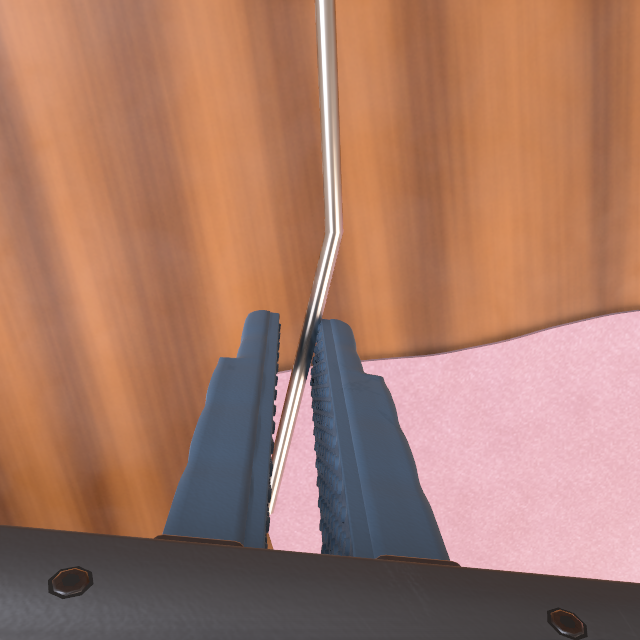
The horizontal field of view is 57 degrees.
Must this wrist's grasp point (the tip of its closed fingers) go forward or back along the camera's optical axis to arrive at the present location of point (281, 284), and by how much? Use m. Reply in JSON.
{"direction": "forward", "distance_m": 0.128}

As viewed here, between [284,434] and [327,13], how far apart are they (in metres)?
0.137

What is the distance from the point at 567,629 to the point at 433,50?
0.291 meters

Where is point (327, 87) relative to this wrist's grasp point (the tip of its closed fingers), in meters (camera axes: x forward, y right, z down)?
(-0.032, 0.011, -0.079)

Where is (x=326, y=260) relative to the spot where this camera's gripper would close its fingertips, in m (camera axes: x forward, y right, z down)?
(-0.015, 0.011, -0.029)

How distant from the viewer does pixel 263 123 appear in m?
0.309

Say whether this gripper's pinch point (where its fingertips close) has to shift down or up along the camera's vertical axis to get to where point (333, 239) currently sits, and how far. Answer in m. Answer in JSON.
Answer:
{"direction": "up", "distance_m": 0.036}

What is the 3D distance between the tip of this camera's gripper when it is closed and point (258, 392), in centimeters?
6.7

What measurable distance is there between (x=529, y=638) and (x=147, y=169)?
0.295m

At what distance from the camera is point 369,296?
341 mm

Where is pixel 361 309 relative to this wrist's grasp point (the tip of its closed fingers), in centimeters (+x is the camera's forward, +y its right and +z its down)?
(13.5, 3.3, -1.6)

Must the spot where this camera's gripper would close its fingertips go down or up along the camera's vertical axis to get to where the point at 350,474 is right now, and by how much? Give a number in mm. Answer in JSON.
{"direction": "down", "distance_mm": 21}

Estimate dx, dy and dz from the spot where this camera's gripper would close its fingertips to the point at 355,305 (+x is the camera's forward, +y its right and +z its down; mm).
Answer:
(134, 29, -18)

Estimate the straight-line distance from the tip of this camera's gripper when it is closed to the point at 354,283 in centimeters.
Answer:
13.6

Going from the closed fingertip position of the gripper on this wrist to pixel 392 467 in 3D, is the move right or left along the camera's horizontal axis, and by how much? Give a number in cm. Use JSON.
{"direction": "right", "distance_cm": 2.3}

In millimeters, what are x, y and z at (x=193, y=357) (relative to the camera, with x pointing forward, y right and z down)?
(348, -75, 22)

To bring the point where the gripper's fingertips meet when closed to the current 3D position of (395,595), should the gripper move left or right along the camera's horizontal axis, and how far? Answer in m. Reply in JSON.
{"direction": "right", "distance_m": 0.018}

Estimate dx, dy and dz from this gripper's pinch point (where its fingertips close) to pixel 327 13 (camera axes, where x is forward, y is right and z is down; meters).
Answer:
(-0.038, 0.011, -0.098)

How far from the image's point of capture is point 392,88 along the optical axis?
30.6 cm

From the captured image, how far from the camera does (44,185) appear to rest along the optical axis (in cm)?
31.3
